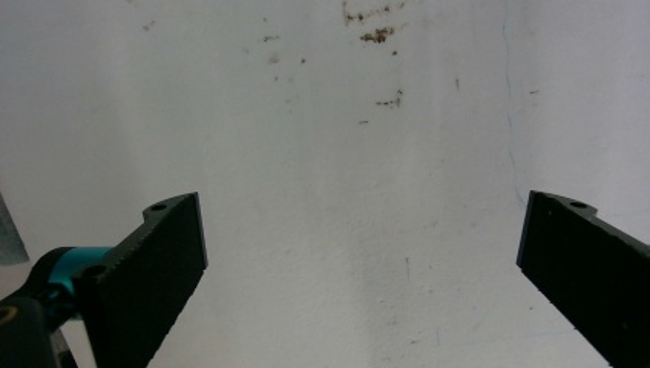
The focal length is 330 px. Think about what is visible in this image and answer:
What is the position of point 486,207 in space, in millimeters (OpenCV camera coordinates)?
(91, 14, 186)

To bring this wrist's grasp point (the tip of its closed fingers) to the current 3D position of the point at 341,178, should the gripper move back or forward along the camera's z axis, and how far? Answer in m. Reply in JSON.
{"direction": "forward", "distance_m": 0.075}

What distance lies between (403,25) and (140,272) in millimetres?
158

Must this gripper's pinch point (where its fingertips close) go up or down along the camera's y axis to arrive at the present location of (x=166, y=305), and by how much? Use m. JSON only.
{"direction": "down", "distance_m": 0.022}

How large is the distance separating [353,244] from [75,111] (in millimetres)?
176

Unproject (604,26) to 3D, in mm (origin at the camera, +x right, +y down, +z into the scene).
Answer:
(135, -76, 160)

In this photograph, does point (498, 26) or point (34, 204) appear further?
point (34, 204)

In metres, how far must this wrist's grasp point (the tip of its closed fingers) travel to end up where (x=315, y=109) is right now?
0.08

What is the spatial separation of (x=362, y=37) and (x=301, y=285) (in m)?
0.15

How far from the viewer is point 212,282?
0.688 ft

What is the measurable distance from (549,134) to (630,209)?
64 mm

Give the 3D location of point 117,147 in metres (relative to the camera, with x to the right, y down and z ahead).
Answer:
(-0.120, -0.021, 0.192)

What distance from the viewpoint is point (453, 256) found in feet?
0.64

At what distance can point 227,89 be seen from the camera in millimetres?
179

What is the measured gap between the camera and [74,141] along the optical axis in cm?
19.3

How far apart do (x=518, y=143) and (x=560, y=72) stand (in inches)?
1.53

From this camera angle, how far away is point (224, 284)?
20.9 centimetres

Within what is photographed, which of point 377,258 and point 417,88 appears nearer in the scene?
point 417,88

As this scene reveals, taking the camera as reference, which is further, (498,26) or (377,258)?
(377,258)

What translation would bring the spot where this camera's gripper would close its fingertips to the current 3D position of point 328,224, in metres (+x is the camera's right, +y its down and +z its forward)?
(-0.006, 0.017, 0.083)

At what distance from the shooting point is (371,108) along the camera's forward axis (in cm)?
17.7

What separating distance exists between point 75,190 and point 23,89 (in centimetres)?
6.2

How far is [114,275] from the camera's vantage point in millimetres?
61

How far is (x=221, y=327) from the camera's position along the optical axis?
0.713ft

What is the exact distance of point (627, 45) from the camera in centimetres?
16.1
